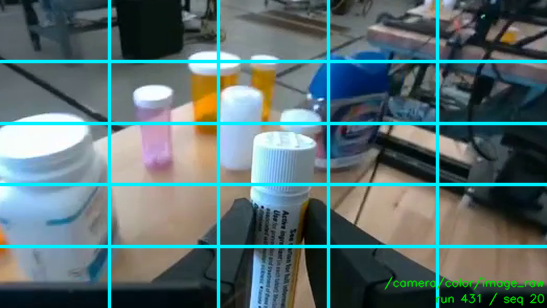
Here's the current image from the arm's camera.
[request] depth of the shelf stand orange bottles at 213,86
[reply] 29.2 cm
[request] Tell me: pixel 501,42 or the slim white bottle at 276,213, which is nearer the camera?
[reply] the slim white bottle at 276,213
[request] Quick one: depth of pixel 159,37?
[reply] 297.0 cm
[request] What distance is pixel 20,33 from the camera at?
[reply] 328.6 cm
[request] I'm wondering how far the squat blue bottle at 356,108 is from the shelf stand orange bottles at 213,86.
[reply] 12.2 cm
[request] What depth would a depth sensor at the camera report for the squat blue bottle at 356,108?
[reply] 25.7 cm
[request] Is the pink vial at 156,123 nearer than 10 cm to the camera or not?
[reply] no
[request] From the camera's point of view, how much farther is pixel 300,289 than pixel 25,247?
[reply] 22.6 cm
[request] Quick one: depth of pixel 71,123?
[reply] 15.0 cm
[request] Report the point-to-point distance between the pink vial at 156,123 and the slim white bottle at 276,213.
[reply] 17.3 cm
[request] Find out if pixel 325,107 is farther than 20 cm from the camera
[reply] yes
